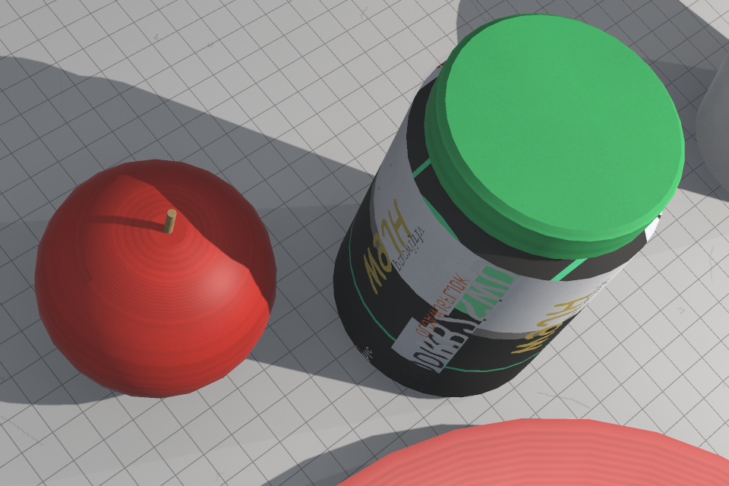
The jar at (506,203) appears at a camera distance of thirteen inches.
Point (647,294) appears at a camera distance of eighteen inches.
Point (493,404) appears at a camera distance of seventeen inches.
